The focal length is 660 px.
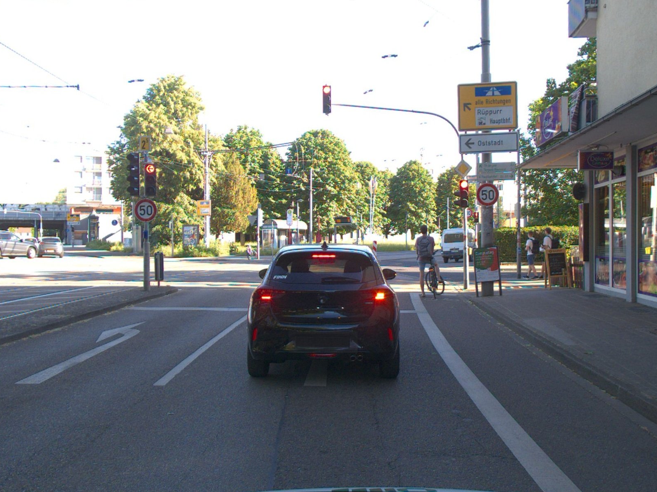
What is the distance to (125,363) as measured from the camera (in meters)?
8.19

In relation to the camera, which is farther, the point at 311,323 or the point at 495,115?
the point at 495,115

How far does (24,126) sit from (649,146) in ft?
112

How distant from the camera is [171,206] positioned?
60.1 metres

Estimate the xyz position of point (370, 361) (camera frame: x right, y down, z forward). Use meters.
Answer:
(0.47, 1.23, 7.37)

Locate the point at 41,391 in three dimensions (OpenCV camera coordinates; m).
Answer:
(-2.83, 1.37, 6.64)

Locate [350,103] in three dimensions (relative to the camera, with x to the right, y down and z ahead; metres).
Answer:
(0.68, -4.26, 20.81)

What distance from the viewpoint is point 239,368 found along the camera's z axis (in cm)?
785

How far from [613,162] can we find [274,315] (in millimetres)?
11049

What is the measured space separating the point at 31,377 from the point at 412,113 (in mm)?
15526

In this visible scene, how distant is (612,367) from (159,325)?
7.46m

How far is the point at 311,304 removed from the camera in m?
6.95

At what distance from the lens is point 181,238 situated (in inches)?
2412

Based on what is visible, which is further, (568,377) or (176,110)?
(176,110)

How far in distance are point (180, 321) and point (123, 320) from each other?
1136 millimetres

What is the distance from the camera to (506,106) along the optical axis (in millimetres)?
17271

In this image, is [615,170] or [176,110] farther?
[176,110]

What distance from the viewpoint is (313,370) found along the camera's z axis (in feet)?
24.2

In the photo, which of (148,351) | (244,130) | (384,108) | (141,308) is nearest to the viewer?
(148,351)

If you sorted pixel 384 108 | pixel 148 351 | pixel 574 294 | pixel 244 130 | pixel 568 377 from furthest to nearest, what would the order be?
pixel 244 130
pixel 384 108
pixel 574 294
pixel 148 351
pixel 568 377

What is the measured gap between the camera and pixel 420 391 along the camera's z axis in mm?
6821

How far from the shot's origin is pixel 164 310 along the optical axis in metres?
14.1

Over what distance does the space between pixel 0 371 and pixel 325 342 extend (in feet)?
12.5
